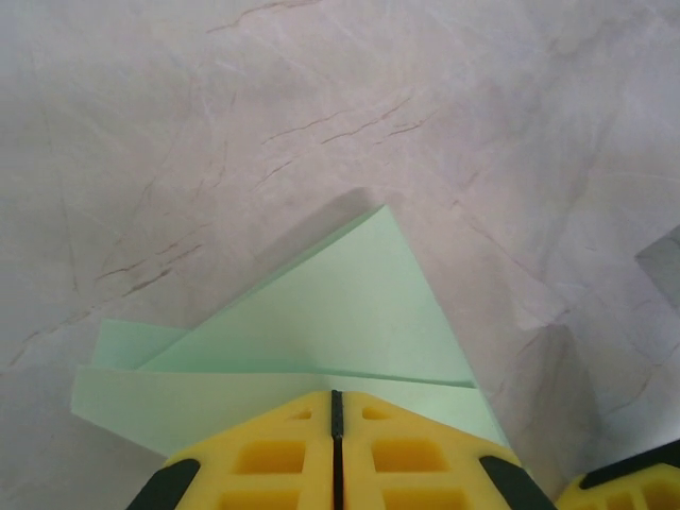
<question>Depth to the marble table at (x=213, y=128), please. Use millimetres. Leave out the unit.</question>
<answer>89</answer>
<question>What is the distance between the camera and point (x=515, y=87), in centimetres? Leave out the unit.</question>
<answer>12.4</answer>
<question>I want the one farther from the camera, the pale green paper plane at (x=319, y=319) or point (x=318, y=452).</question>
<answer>pale green paper plane at (x=319, y=319)</answer>
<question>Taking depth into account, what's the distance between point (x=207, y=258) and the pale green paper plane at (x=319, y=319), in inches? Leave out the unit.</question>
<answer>1.1</answer>
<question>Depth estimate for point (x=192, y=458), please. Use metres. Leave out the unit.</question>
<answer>0.063</answer>
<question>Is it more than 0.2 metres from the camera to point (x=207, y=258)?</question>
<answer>no</answer>
